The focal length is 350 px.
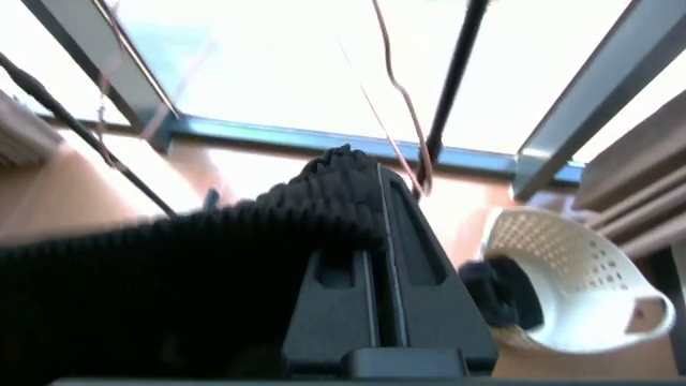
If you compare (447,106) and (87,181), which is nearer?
(447,106)

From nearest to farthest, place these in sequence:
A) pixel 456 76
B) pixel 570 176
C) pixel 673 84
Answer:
1. pixel 456 76
2. pixel 673 84
3. pixel 570 176

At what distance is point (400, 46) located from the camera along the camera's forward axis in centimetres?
102.3

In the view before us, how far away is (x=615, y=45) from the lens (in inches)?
32.66

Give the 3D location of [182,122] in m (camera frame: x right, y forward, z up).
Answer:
(-0.685, 1.504, 0.310)

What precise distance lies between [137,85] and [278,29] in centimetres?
61.7

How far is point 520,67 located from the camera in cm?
101.3

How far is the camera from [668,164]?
2.958ft

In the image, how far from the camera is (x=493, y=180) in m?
1.401

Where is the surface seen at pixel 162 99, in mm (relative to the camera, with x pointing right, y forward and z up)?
(-732, 1420, 391)

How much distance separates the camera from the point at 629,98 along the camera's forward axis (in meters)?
0.819

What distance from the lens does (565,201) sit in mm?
1380

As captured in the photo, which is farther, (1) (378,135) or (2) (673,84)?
(1) (378,135)

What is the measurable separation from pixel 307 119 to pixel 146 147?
2.389ft

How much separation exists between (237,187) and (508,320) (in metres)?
1.061

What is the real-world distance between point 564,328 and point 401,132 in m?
0.878

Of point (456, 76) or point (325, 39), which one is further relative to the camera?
point (325, 39)

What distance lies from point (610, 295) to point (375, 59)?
3.177 feet

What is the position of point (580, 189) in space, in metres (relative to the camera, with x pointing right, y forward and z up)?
(0.878, 1.244, 0.016)

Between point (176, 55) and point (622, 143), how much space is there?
4.883 feet

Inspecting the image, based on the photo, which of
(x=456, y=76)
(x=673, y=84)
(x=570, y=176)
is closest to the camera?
(x=456, y=76)

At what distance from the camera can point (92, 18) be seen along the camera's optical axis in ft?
3.506

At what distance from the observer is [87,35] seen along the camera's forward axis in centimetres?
105.6
